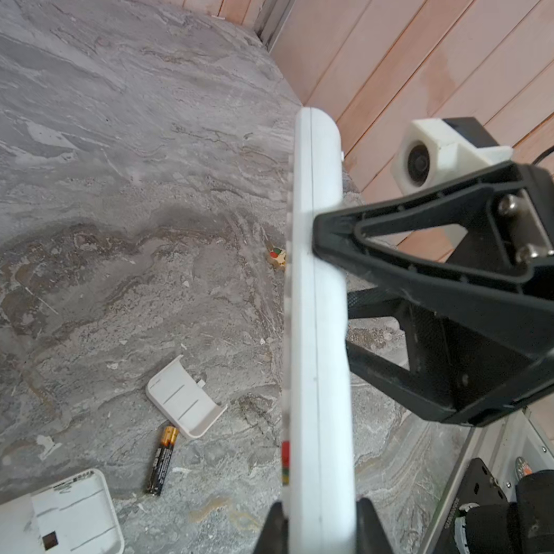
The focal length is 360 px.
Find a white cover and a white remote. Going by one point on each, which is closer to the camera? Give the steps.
White cover: pixel (186, 397), depth ~ 27.9 cm
White remote: pixel (318, 320), depth ~ 10.2 cm
Compare the depths: 10.2 < 27.9
Answer: white remote
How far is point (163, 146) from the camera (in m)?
0.380
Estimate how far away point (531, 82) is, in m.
0.492
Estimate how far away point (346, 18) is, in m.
0.593
